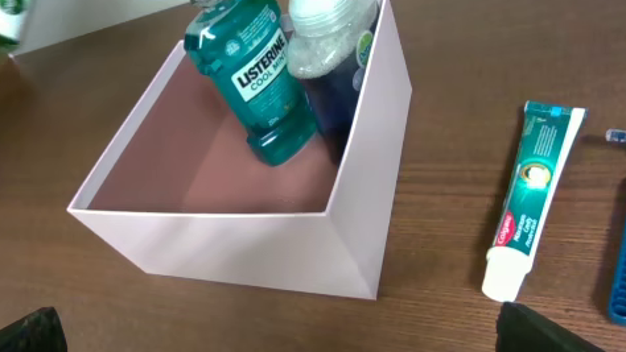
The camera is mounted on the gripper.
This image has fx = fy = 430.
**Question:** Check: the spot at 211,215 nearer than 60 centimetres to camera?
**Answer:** Yes

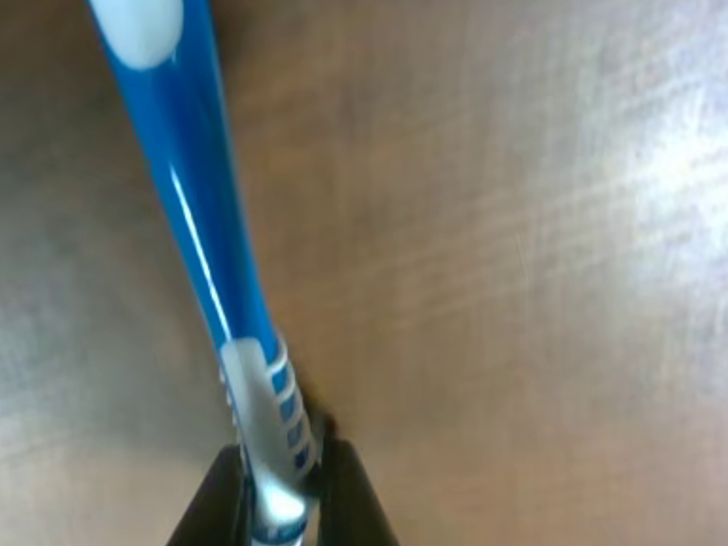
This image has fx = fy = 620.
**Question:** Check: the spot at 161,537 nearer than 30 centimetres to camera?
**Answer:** Yes

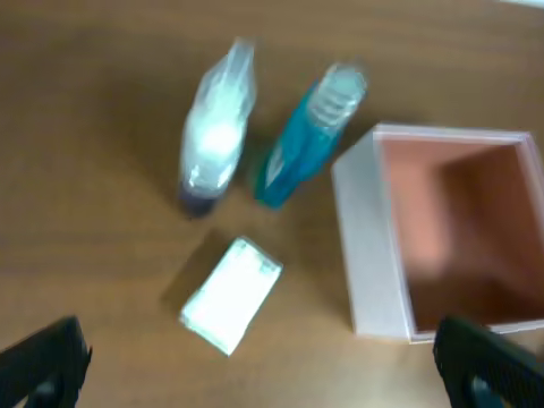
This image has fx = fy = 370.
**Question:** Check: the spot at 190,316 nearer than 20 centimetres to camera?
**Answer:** No

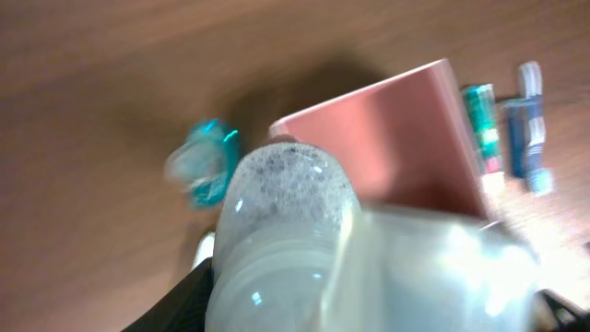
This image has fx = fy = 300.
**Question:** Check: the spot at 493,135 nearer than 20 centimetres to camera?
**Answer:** No

